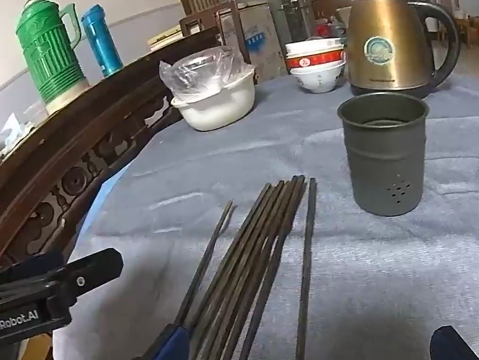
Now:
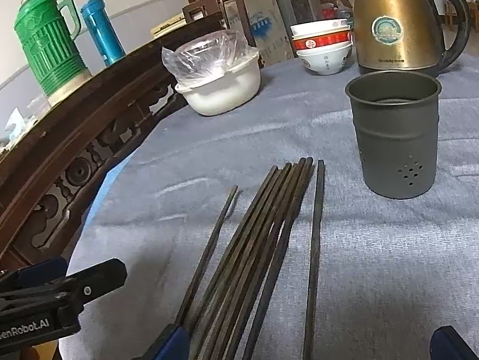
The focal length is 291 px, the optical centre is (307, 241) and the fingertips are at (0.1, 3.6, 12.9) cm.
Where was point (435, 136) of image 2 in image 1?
[422, 156]
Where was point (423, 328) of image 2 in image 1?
[409, 338]
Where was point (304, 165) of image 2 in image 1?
[297, 182]
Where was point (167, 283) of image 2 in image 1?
[162, 294]
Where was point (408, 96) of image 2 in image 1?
[397, 117]
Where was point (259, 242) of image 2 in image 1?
[253, 256]
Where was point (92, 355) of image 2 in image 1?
out of view
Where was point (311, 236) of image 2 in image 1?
[303, 251]
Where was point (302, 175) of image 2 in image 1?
[295, 192]
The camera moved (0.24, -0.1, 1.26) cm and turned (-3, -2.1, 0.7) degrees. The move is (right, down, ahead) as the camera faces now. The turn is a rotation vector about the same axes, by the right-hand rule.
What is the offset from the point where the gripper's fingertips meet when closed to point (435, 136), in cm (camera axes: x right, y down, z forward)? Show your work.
Same point in image 1: (422, 156)
Lens distortion: too large to triangulate
Depth: about 22.2 cm
Right of the camera: about 11.0 cm
Down from the camera: about -9.0 cm
From the fingertips = (right, down, depth) - fingertips = (11.0, -9.0, 22.2) - (0.1, 3.6, 12.9) = (10.9, -12.6, 9.3) cm
Between the fingers? no
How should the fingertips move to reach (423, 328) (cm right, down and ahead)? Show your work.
Same point in image 1: (409, 338)
Lens distortion: too large to triangulate
Depth: about 18.4 cm
Right of the camera: about 8.0 cm
Down from the camera: about 6.1 cm
From the fingertips = (right, down, depth) - fingertips = (8.0, 6.1, 18.4) - (0.1, 3.6, 12.9) = (7.9, 2.5, 5.5) cm
Between the fingers? no
